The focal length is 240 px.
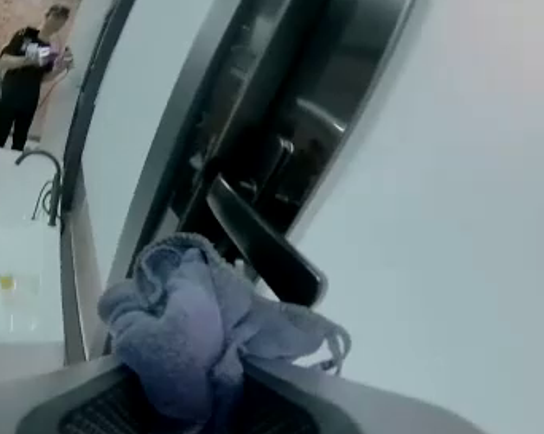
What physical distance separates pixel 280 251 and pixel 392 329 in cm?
8.5

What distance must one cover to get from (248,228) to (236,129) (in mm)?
94

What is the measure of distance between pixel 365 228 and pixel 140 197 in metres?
0.231

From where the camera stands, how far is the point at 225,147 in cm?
19.7

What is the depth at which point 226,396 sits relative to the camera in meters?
0.079

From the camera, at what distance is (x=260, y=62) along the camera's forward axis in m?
0.179

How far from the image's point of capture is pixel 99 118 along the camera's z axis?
1060 mm

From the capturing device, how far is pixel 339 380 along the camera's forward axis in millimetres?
76

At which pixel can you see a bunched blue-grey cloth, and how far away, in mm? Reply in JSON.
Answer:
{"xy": [190, 337], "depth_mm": 78}

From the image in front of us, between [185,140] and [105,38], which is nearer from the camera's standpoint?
[185,140]

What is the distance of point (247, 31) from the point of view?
19.0 cm

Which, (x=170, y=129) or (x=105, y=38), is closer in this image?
(x=170, y=129)

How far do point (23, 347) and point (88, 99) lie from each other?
5.085ft

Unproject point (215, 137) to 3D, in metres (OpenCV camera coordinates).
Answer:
(-0.046, -0.069, 0.200)

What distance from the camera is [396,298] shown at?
14.3cm

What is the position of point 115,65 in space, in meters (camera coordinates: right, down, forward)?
(-0.783, -0.862, 1.016)

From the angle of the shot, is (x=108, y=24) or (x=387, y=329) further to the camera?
(x=108, y=24)

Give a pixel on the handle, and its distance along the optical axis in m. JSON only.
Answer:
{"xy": [258, 239], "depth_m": 0.141}

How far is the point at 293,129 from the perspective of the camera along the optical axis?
186 mm
